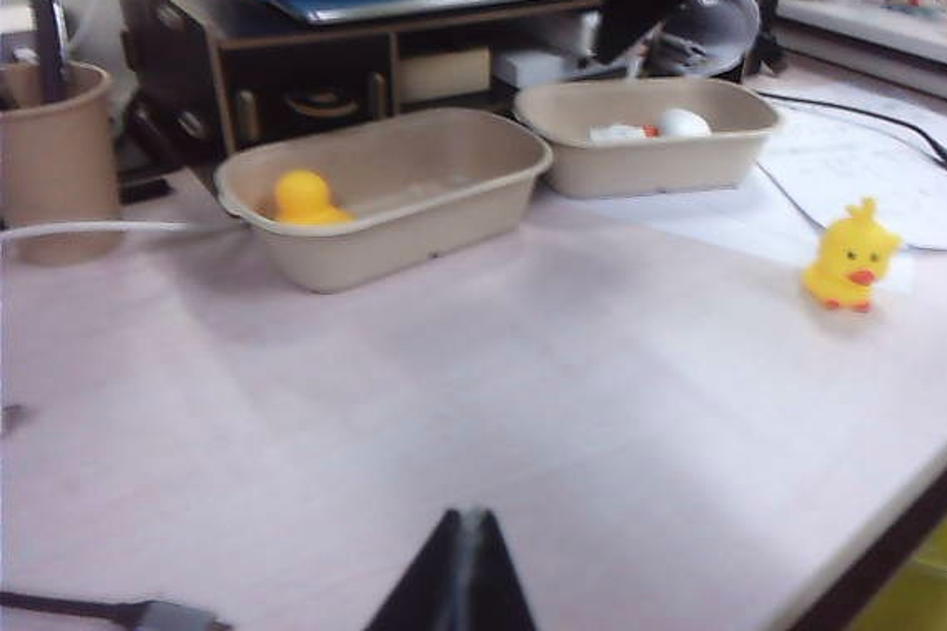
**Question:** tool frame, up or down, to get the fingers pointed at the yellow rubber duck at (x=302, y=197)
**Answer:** Down

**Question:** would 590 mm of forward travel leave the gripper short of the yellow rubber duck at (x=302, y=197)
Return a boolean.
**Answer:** False

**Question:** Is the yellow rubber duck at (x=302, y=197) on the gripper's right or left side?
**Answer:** left

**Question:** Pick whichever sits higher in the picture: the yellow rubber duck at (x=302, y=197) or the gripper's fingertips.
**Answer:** The yellow rubber duck at (x=302, y=197)

